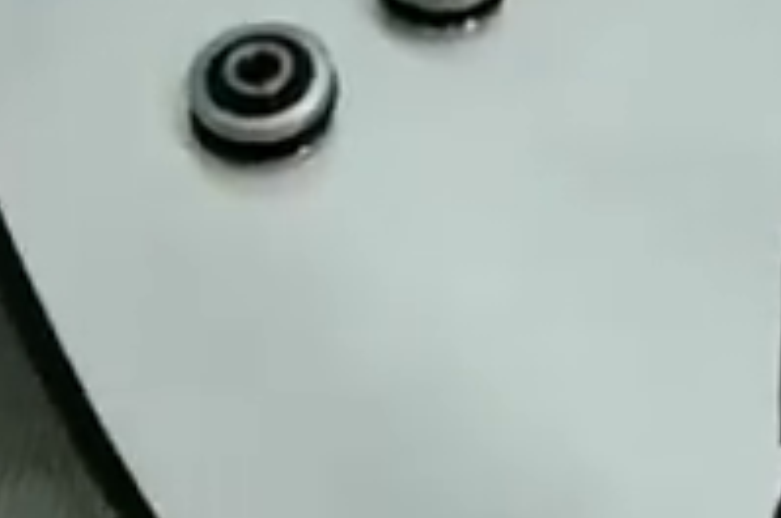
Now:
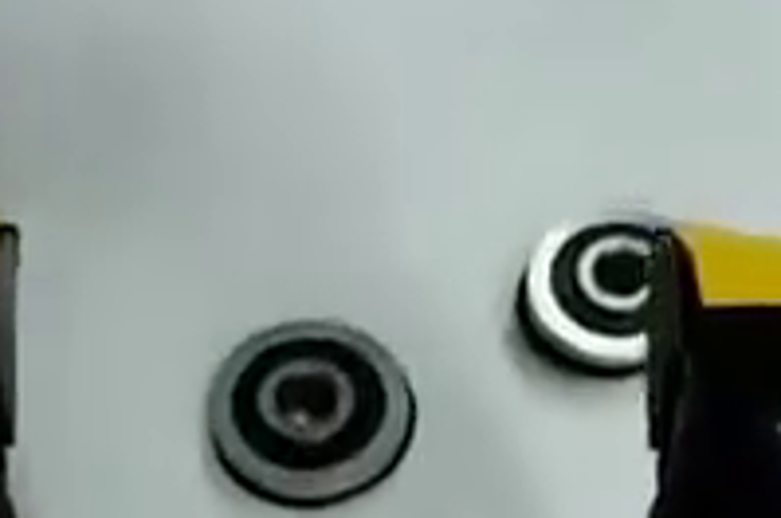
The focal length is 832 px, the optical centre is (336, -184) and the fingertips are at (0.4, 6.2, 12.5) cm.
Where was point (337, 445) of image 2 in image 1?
[286, 94]
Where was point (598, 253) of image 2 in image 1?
out of view
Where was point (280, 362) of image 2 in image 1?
[234, 49]
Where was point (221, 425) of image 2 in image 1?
[197, 98]
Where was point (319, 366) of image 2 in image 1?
[263, 47]
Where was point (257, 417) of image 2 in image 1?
[225, 85]
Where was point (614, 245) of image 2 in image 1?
out of view
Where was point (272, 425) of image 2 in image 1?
[238, 88]
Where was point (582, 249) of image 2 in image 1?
out of view
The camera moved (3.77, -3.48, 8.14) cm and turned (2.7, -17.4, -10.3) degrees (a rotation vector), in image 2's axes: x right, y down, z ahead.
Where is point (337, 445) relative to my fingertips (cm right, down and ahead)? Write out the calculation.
In image 1: (286, 94)
Lens distortion: too large to triangulate
Estimated depth ≈ 12.7 cm
Right of the camera ≈ 0.0 cm
Down from the camera ≈ 12.1 cm
From the fingertips = (right, down, depth) - fingertips = (0.0, 12.1, 12.7) - (0.4, 6.2, 12.5) = (-0.4, 5.9, 0.2) cm
Between the fingers? no
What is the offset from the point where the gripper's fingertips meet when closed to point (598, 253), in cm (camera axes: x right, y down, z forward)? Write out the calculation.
In image 1: out of view, so can't triangulate
Estimated depth ≈ 15.9 cm
Right of the camera ≈ 5.8 cm
Down from the camera ≈ 9.6 cm
From the fingertips = (right, down, depth) - fingertips = (5.8, 9.6, 15.9) - (0.4, 6.2, 12.5) = (5.4, 3.4, 3.4) cm
Between the fingers? no
